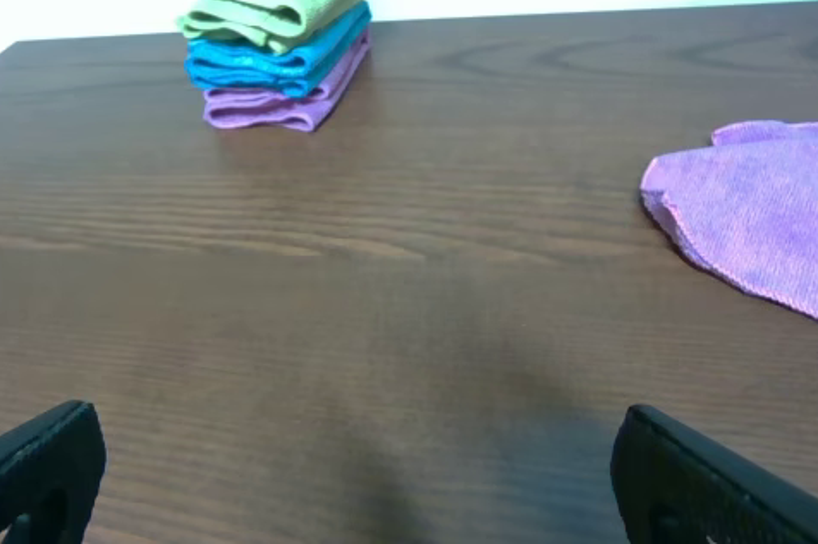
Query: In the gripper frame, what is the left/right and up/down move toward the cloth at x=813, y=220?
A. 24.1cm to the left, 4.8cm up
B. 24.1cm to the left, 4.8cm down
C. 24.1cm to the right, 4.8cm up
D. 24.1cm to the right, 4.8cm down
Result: D
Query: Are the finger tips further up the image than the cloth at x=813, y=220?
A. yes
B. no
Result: B
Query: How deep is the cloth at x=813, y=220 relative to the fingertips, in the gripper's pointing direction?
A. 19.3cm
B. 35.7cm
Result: A
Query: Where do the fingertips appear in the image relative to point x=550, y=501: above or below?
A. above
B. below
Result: A
